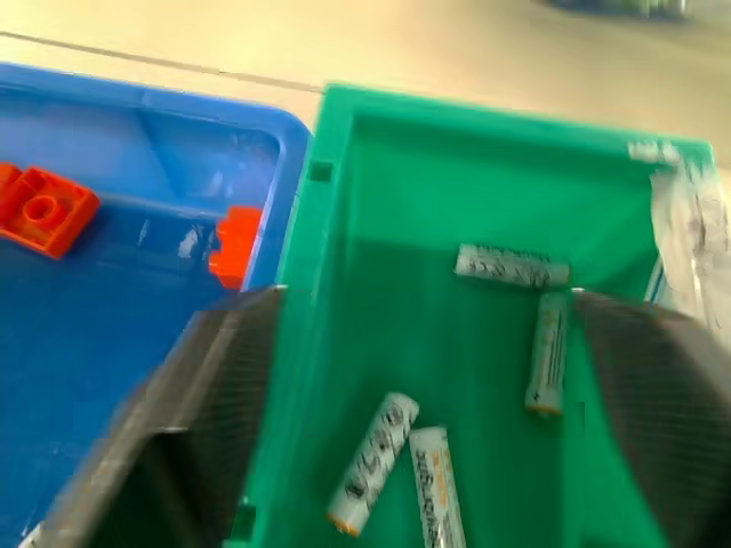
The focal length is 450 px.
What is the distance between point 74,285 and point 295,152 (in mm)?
116

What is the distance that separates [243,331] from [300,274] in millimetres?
45

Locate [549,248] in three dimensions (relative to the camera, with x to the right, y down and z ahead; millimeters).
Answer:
(80, -11, 190)

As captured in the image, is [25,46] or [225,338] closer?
[225,338]

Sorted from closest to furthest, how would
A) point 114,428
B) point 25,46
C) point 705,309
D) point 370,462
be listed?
1. point 114,428
2. point 705,309
3. point 370,462
4. point 25,46

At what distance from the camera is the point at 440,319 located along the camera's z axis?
19.3cm

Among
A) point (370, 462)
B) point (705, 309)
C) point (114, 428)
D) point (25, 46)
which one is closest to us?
point (114, 428)

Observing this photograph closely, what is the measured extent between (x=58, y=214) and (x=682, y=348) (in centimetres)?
21.3

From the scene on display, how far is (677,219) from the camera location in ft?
0.418

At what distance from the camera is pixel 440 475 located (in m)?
0.162

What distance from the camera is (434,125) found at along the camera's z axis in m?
0.135

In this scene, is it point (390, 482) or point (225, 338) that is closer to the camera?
point (225, 338)

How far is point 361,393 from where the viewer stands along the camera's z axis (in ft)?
0.583

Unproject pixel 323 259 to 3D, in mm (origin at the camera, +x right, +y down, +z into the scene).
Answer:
(-10, -4, 122)

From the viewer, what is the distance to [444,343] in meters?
0.190

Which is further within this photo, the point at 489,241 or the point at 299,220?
the point at 489,241

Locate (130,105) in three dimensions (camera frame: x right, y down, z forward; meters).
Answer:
(-0.076, -0.056, 0.147)

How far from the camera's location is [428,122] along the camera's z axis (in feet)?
0.442

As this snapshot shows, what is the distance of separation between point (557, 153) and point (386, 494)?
0.429 feet

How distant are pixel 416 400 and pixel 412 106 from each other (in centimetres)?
11.0

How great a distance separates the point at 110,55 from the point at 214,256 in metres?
0.137

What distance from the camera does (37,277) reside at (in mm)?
187

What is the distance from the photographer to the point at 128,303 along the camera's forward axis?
0.187 m
